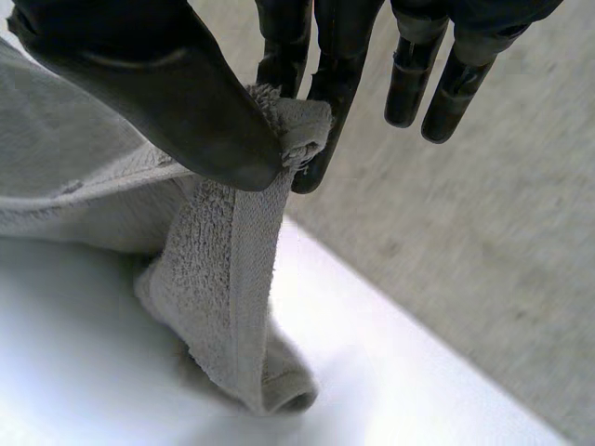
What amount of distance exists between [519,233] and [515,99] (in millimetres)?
187

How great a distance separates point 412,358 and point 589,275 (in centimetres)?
25.5

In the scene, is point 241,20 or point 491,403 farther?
point 241,20

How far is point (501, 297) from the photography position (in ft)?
1.730

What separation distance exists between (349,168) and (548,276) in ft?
1.096

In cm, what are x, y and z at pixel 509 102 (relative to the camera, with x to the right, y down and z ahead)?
(30.1, -16.5, 50.9)

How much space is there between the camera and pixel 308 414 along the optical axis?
1.024ft

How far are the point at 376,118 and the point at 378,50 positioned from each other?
11.1 cm

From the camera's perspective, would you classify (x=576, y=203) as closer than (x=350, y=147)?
Yes

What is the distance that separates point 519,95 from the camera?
1.651ft

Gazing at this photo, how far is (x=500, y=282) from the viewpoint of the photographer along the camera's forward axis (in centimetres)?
52.7

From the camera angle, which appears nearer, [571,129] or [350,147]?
[571,129]

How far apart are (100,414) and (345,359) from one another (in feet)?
0.835

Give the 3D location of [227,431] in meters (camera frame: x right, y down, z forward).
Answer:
(-0.048, 0.153, 0.263)

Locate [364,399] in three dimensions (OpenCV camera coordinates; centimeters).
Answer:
(7.1, 18.0, 36.5)

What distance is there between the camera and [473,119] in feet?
1.752

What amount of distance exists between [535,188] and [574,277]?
0.128 m

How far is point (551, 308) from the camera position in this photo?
49.6 centimetres

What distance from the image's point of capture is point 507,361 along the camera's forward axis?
527 millimetres

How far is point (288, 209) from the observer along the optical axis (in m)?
0.709

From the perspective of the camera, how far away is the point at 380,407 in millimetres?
366
